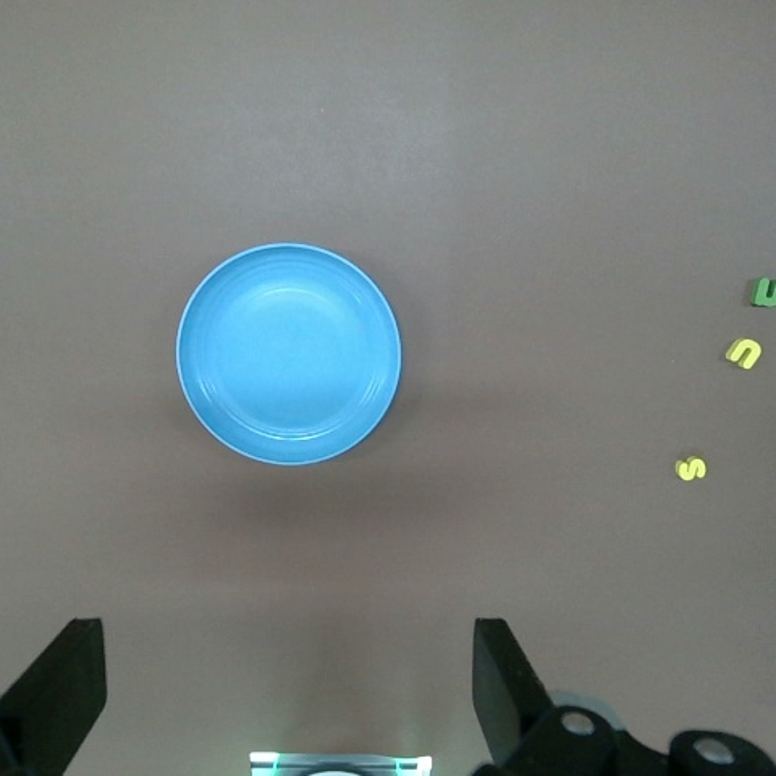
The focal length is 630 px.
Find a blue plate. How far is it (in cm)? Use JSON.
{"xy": [286, 332], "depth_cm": 55.9}
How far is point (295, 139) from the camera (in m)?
0.53
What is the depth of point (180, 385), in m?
0.58
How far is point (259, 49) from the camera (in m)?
0.51
